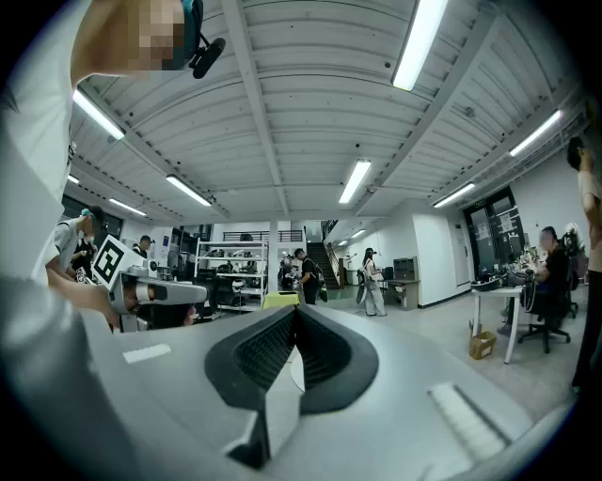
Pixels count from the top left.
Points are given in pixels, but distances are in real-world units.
As the crow flies, the point at (245, 193) to the point at (220, 161) is 3.9 feet.
The point at (330, 162) is at a depth of 7.9 feet.
The straight-line distance between the point at (410, 219) and the point at (236, 297) is 17.0 feet.
From the point at (263, 131) to the point at (330, 162) it is 4.4 feet.
In camera coordinates, the point at (236, 297) has a depth of 10.9 feet.
